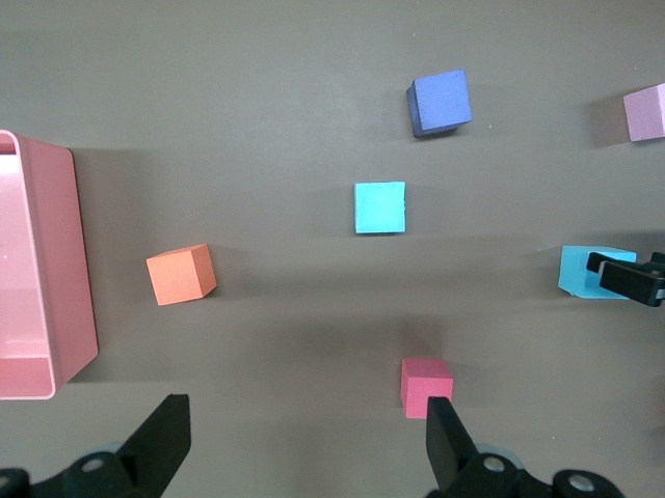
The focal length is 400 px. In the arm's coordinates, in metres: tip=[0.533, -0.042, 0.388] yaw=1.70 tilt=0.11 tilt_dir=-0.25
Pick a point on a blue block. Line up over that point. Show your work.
Blue block: pixel (379, 201)
Going straight down, the gripper lands at: (340, 243)
Gap right in the picture ≈ 0.051 m
Gap up in the picture ≈ 0.060 m
Picture right, in the arm's axes = (cos(yaw), sin(yaw)) = (cos(1.70), sin(1.70)) = (-0.129, 0.992)
Picture up, in the arm's axes = (-sin(yaw), cos(yaw)) = (-0.992, -0.129)
Move = gap right × picture right + gap up × picture up = 0.051 × (-0.129, 0.992) + 0.060 × (-0.992, -0.129) = (-0.066, 0.043) m
Goal = tip + move = (0.533, -0.042) + (-0.066, 0.043) = (0.467, 0.001) m
Length of the move = √((-0.066)² + 0.043²) = 0.079 m
Already lined up (within 0.02 m)? 0.079 ≥ 0.02, so no
